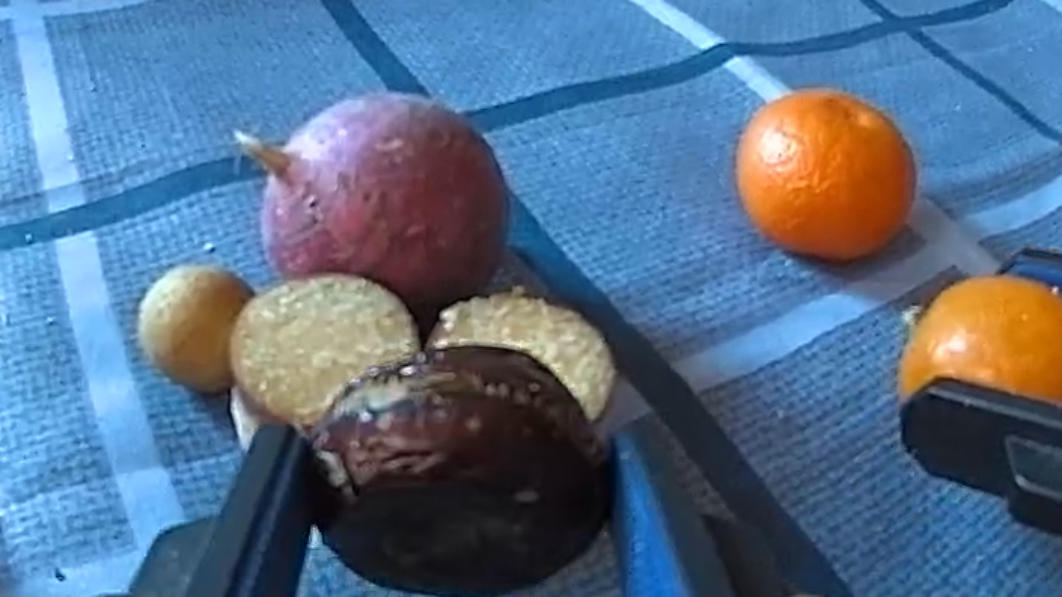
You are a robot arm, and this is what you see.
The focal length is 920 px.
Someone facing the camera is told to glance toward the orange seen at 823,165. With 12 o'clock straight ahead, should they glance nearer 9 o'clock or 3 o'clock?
9 o'clock
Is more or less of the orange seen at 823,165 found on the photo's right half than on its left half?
More
